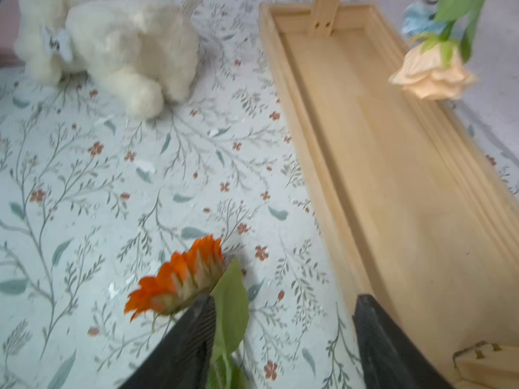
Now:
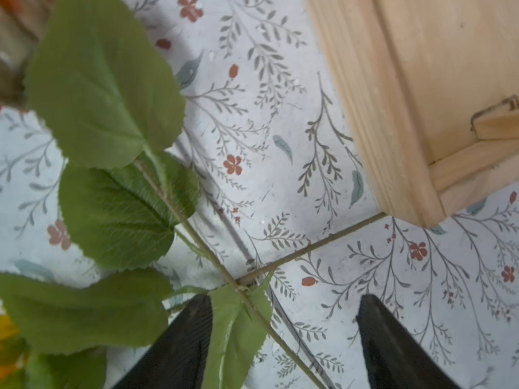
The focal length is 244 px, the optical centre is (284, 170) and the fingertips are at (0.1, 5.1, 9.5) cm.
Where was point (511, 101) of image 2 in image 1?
[477, 350]
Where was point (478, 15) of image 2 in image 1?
[442, 277]
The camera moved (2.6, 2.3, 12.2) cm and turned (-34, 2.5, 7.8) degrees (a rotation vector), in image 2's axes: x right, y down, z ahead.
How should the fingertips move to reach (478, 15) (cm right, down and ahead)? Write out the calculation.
Same point in image 1: (442, 277)
Lens distortion: small, but non-square pixels can throw off triangulation
Depth by eye: about 20.2 cm
Right of the camera: about 16.1 cm
Down from the camera: about -12.0 cm
From the fingertips = (right, down, depth) - fingertips = (16.1, -12.0, 20.2) - (0.1, 5.1, 9.5) = (16.0, -17.1, 10.7) cm
Is that point where the fingertips would close? no
